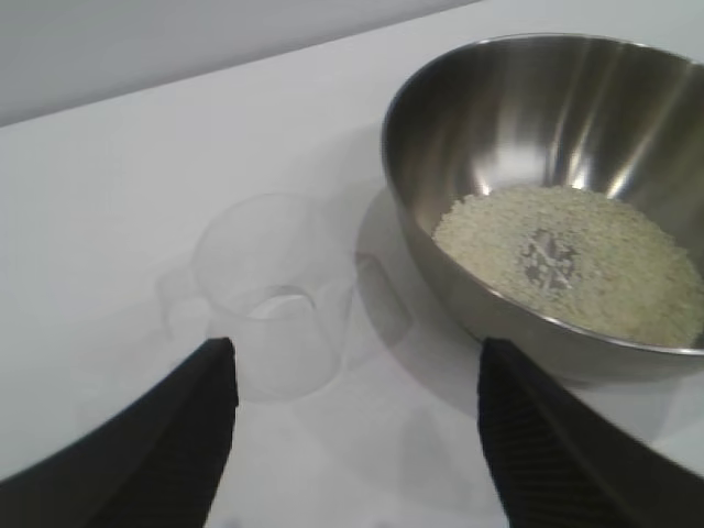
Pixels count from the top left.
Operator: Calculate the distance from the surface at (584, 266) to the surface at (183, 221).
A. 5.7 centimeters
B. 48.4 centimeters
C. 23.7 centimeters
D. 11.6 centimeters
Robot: C
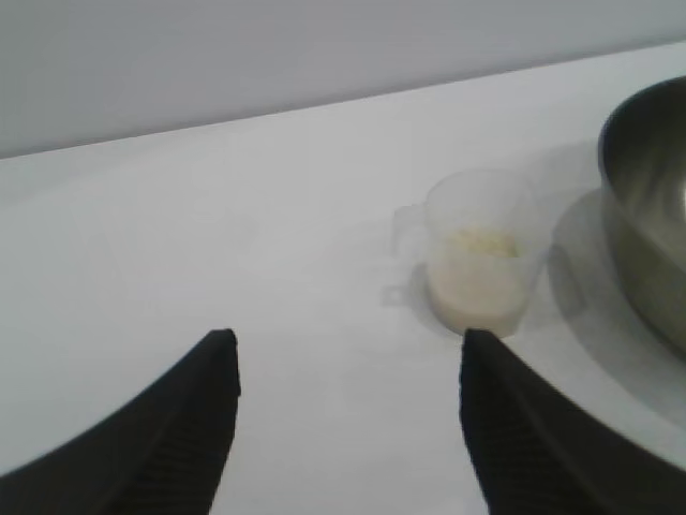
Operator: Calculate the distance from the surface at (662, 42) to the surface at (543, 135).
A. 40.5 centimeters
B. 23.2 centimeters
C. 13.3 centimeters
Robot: B
